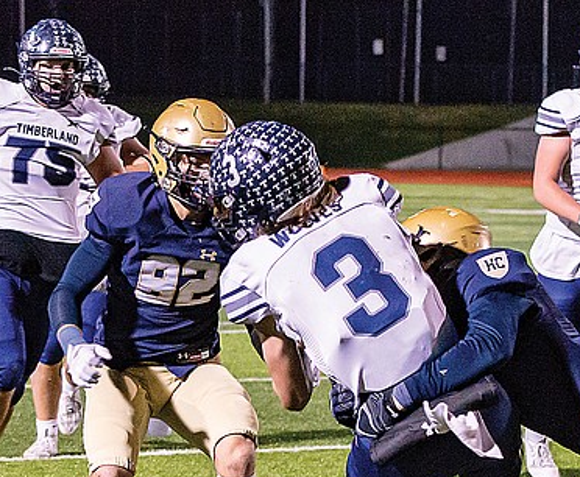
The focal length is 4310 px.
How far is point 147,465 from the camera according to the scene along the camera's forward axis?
61.9ft

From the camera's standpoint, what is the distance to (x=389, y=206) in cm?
1020

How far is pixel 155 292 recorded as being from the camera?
1267cm

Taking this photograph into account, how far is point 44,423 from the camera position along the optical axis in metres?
19.2

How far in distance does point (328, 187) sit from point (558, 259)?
806cm

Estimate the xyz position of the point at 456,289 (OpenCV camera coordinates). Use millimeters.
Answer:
(393, 120, 10188)

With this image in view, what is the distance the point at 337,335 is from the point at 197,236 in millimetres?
2688

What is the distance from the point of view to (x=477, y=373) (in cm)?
960

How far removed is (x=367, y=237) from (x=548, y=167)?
852 cm

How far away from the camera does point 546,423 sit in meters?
10.2

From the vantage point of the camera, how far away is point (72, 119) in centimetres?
1700

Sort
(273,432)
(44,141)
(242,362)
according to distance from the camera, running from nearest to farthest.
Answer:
(44,141) < (273,432) < (242,362)

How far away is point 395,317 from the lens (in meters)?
9.85

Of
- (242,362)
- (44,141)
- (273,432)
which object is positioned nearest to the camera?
(44,141)

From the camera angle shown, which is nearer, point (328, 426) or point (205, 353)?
point (205, 353)

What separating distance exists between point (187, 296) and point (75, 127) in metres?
4.38

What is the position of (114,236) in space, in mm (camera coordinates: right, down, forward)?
(-503, -7, 12384)

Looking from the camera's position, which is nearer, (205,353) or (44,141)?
(205,353)

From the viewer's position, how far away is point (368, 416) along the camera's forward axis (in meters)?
9.93

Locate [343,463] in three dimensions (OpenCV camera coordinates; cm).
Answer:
(24, 99, 1888)

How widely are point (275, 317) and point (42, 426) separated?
896cm

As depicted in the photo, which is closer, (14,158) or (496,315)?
(496,315)

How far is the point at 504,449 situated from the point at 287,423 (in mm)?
11519
